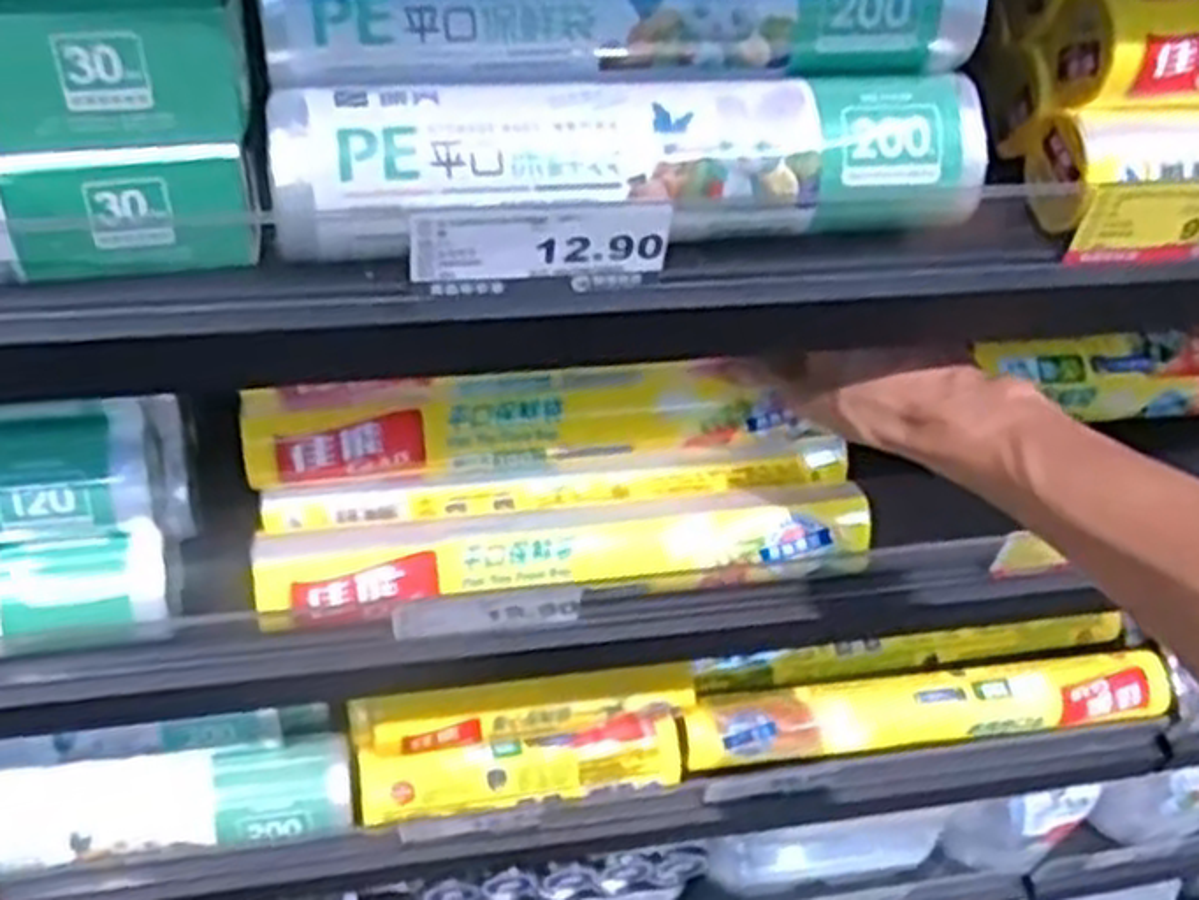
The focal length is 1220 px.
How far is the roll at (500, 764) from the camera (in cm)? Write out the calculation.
Edge pixels: (357, 792), (682, 745)
Physical span ≈ 20.8 cm
Apparent span = √((682 - 357)² + (792 - 745)²) = 328 px
Depth = focal length · physical span / apparent span = 1220 · 20.8 / 328 = 77.4 cm
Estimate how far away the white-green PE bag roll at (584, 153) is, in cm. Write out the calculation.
Edge pixels: (269, 176), (990, 158)
Physical span ≈ 25.5 cm
Apparent span = √((990 - 269)² + (176 - 158)²) = 721 px
Depth = focal length · physical span / apparent span = 1220 · 25.5 / 721 = 43.1 cm
